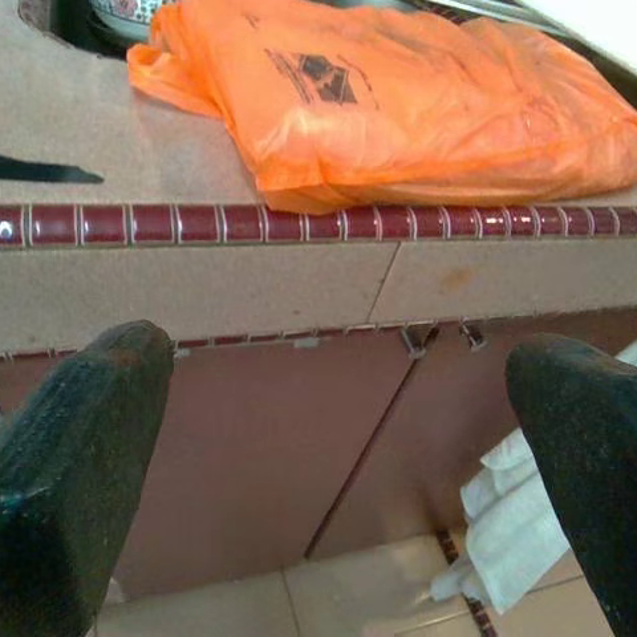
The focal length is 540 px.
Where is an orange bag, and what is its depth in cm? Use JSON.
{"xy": [396, 100], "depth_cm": 25.3}
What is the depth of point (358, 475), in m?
0.645
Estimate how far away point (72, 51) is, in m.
0.327
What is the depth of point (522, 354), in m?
0.100
